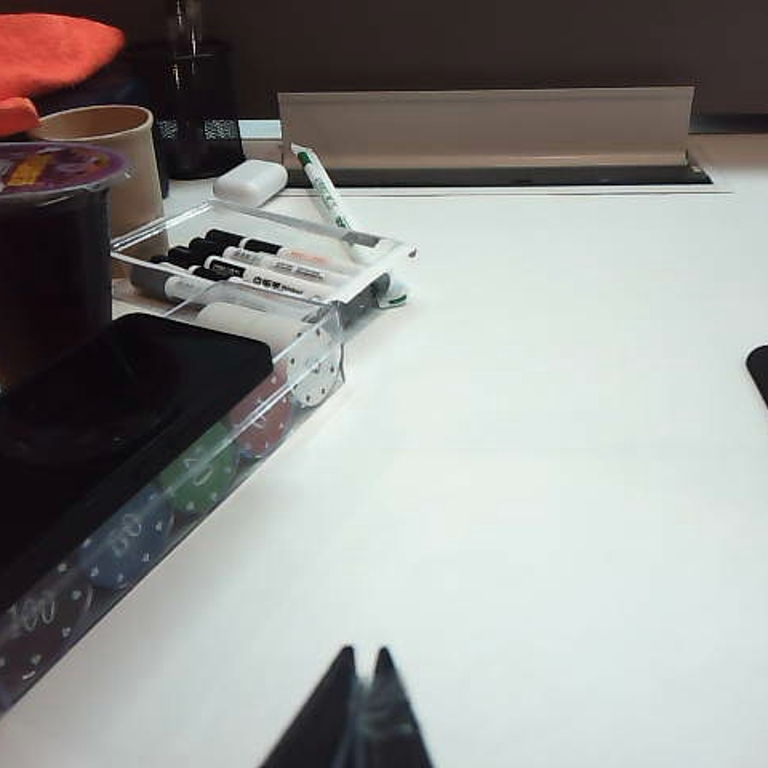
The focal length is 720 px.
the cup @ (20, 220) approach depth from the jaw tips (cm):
20.6
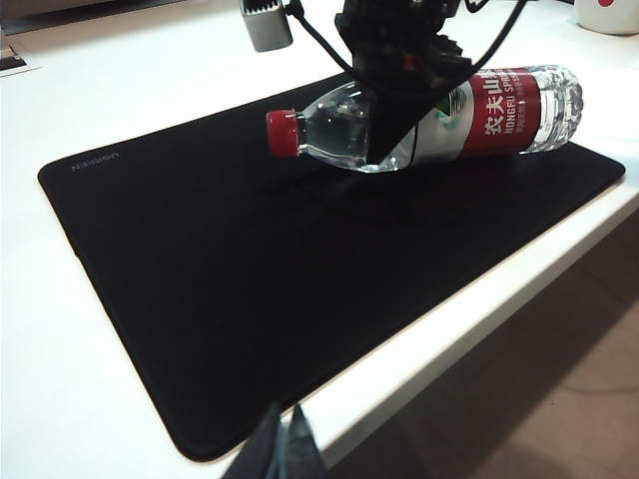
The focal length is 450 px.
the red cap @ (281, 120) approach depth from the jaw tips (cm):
24.1
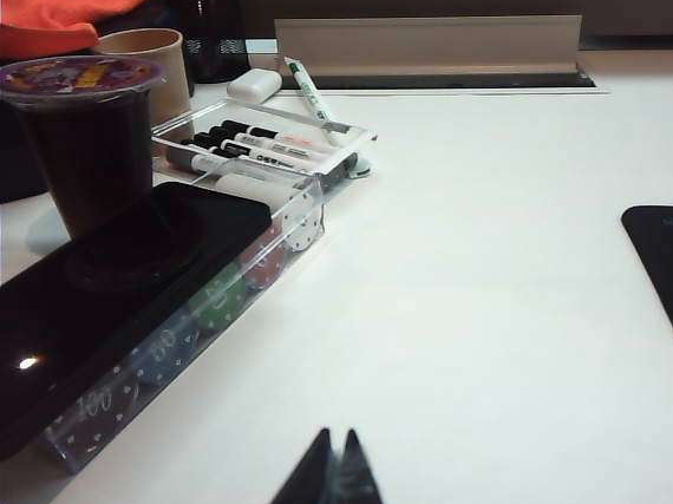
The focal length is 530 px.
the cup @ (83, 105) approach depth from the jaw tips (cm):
20.6
